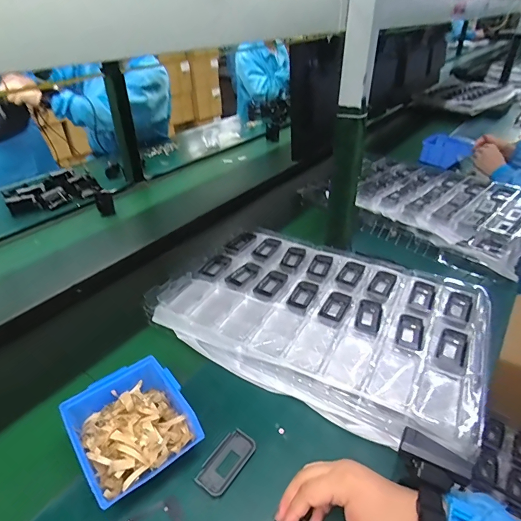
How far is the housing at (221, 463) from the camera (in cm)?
43.8
